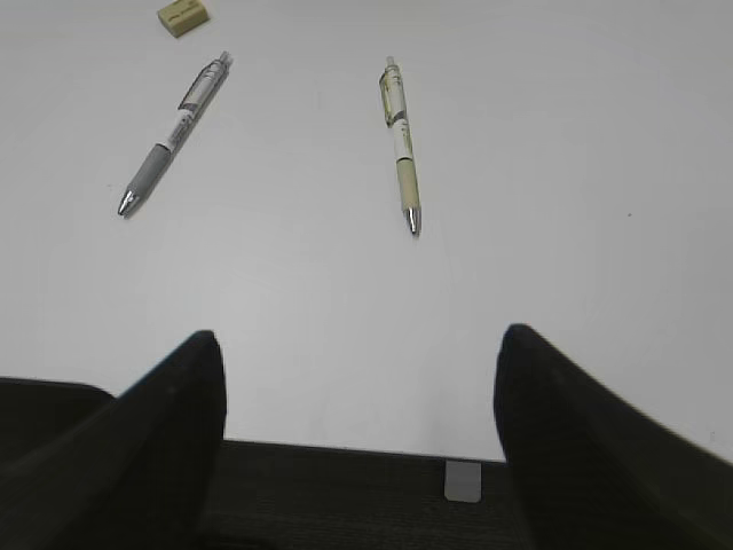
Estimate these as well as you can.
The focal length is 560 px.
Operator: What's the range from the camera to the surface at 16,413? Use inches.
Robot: about 12.4 inches
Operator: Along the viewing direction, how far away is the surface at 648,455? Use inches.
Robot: about 2.9 inches
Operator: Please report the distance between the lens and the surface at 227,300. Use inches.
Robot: about 13.4 inches
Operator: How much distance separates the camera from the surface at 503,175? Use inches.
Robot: about 14.8 inches
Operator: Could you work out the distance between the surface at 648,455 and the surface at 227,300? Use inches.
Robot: about 11.5 inches
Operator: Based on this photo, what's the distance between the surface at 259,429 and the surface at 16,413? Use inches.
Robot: about 5.4 inches
